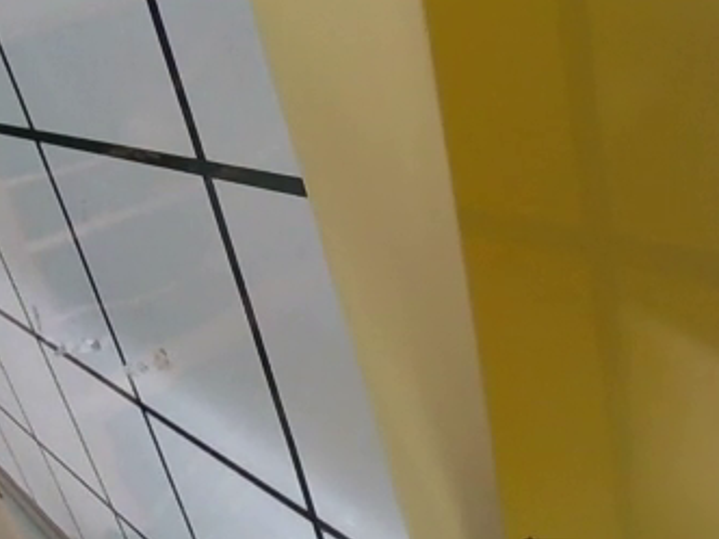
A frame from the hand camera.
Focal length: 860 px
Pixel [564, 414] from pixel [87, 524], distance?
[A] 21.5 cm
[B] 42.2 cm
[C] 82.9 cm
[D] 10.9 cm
[B]
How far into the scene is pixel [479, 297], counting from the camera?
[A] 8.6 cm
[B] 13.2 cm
[B]
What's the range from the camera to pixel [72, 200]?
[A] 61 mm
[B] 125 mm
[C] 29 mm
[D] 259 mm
[D]
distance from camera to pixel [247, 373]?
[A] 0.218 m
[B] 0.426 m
[A]
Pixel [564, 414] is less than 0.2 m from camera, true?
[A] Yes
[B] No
[A]
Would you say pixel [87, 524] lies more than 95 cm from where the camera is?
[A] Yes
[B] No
[B]
